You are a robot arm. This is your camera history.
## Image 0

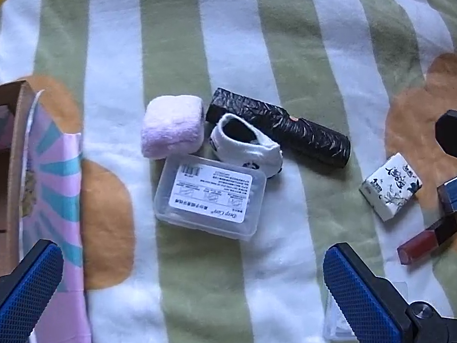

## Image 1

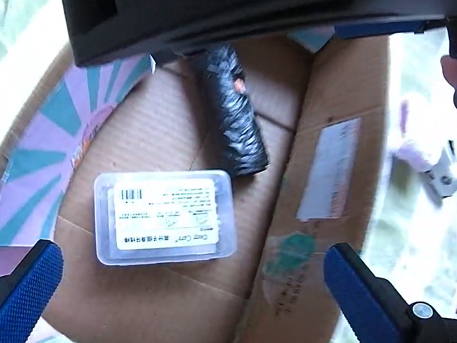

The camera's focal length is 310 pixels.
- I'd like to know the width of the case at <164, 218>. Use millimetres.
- 55 mm
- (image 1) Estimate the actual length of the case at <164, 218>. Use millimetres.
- 87 mm
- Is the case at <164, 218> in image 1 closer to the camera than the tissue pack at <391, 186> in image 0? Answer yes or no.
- yes
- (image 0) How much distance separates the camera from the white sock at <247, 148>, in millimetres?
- 258 mm
